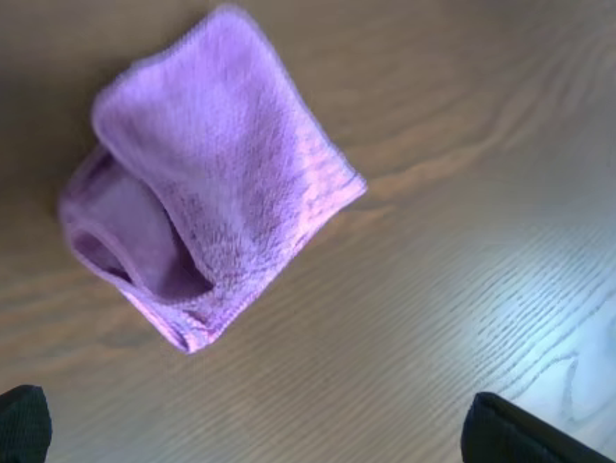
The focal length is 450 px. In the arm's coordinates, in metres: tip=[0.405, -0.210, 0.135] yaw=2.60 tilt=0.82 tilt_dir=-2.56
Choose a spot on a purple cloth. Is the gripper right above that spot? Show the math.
Purple cloth: at (213, 180)
Where the gripper would land: (126, 388)
Error right in the image ≈ 0.023 m
Error up in the image ≈ 0.093 m
Image right, in the arm's axes = (cos(yaw), sin(yaw)) = (cos(2.60), sin(2.60)) = (-0.857, 0.516)
Image up, in the arm's axes = (-sin(yaw), cos(yaw)) = (-0.516, -0.857)
Move = error right × image right + error up × image up = 0.023 × (-0.857, 0.516) + 0.093 × (-0.516, -0.857) = (-0.068, -0.068) m
Goal = tip + move = (0.405, -0.210) + (-0.068, -0.068) = (0.337, -0.278) m
Distance to move = √((-0.068)² + (-0.068)²) = 0.096 m
Lined up (within 0.02 m)? 0.096 ≥ 0.02, so no
